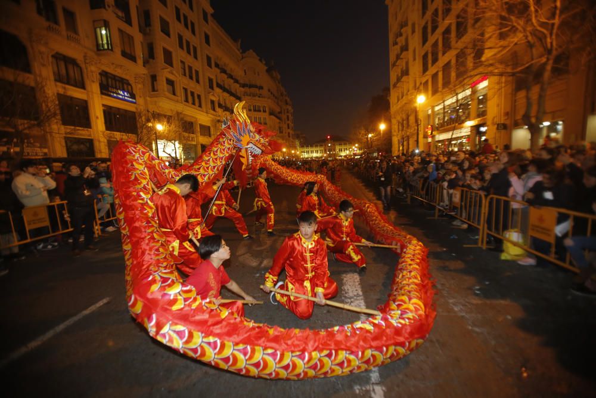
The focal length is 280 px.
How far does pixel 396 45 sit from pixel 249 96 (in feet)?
88.8

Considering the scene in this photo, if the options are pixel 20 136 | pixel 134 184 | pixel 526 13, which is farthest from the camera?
pixel 20 136

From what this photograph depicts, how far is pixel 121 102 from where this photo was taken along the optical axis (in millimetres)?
19938

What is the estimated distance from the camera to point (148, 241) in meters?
2.51

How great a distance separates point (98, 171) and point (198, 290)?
7.79m

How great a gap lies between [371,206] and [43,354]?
5869 mm

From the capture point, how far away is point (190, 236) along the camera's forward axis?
12.4 ft

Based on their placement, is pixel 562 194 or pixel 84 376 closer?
pixel 84 376

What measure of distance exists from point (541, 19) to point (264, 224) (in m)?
9.47

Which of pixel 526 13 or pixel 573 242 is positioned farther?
pixel 526 13

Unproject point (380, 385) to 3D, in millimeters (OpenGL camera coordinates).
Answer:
(682, -1540, -2307)

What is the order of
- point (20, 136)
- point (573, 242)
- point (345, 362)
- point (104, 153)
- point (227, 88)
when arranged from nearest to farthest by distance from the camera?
1. point (345, 362)
2. point (573, 242)
3. point (20, 136)
4. point (104, 153)
5. point (227, 88)

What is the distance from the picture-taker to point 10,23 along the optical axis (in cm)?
1336

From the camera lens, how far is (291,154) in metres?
70.4

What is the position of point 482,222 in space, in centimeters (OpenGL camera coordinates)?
(364, -47, -551)

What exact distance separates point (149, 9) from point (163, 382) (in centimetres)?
2926

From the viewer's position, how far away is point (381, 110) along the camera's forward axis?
47938mm

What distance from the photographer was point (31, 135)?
13.9 metres

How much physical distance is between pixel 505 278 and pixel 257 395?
3825 millimetres

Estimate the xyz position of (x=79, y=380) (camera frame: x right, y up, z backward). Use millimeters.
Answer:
(-1923, -1595, -2459)

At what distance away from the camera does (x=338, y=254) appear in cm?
504

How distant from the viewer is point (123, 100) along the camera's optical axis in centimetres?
1994

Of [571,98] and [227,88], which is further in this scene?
[227,88]
